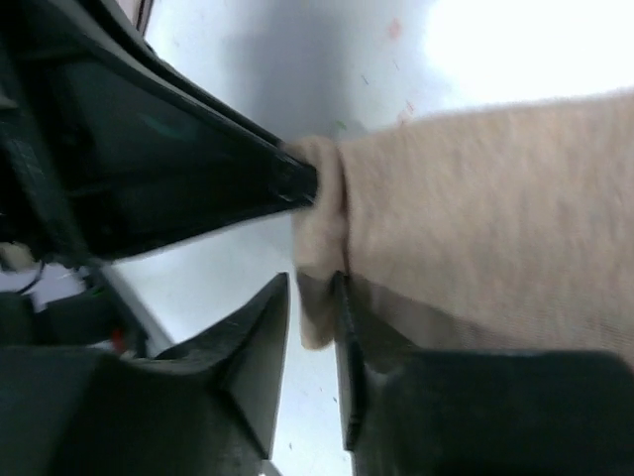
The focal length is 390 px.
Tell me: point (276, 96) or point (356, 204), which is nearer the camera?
Point (356, 204)
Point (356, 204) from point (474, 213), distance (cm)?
Approx. 4.2 centimetres
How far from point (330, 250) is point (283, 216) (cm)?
Approx. 5.7 centimetres
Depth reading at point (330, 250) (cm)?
Approx. 14.1 centimetres
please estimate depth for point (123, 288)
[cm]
Approx. 41.4 centimetres
